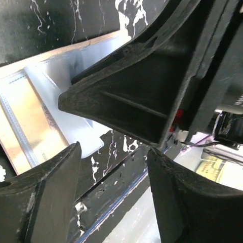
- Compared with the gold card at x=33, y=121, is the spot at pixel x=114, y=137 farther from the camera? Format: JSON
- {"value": true}
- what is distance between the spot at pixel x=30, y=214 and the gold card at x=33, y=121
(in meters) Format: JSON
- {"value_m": 0.10}
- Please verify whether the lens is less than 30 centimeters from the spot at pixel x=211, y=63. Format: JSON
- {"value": true}
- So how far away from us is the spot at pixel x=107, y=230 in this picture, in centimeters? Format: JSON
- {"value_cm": 32}
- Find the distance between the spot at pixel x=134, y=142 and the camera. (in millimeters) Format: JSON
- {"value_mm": 312}
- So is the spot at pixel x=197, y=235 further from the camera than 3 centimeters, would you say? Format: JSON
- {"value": true}
